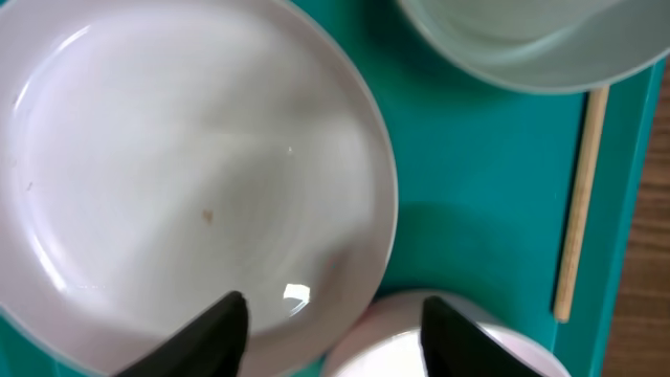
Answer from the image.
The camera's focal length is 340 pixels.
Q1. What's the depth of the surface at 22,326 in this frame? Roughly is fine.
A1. From the lens, the surface at 22,326 is about 0.15 m away.

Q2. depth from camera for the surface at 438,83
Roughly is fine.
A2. The estimated depth of the surface at 438,83 from the camera is 0.15 m.

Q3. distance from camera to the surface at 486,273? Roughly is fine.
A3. The camera is separated from the surface at 486,273 by 0.17 m.

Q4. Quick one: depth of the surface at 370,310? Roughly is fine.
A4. The range from the camera to the surface at 370,310 is 0.16 m.

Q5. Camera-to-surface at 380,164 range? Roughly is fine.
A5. From where the picture was taken, the surface at 380,164 is about 0.15 m away.

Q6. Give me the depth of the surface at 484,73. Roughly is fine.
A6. The camera sees the surface at 484,73 at a depth of 0.10 m.

